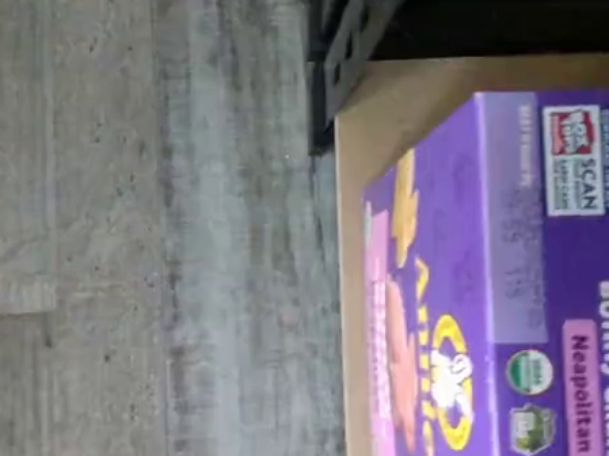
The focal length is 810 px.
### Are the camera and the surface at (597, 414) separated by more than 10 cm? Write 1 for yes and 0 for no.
1

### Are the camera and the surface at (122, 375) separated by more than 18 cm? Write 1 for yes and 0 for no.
1

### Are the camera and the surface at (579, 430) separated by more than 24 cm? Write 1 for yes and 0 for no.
0

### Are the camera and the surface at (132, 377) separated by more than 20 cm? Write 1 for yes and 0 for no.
1

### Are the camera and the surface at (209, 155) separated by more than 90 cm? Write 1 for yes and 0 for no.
0

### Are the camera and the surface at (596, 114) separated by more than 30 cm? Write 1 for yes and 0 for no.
0

